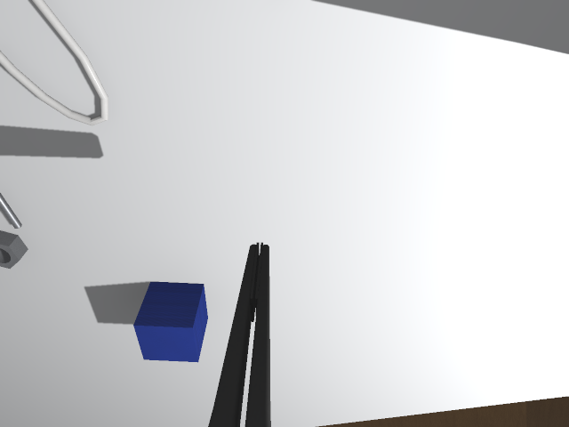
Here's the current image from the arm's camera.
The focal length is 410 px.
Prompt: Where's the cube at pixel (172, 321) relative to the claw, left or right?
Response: left

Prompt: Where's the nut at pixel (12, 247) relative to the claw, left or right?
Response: left

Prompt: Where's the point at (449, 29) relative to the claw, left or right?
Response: right

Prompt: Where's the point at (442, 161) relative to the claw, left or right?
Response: right

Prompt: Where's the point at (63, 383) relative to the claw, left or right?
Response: left

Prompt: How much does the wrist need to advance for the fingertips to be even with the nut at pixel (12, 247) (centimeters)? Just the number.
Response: 6.3

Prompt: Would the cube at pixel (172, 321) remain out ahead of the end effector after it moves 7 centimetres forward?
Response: No.

